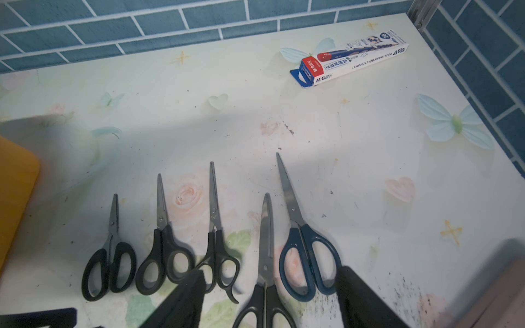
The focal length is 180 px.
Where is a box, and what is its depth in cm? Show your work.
Position in the image: (343, 59)
Edges: (294, 77), (401, 38)
Size in the image = sqrt((401 - 294)^2 + (77 - 38)^2) = 114 px
Physical size: about 20.9 cm
Distance = focal length * physical size / size in the image = 180 * 20.9 / 114 = 33.0 cm
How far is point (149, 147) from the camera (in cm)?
28.9
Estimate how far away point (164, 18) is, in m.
0.36
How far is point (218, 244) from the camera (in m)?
0.22
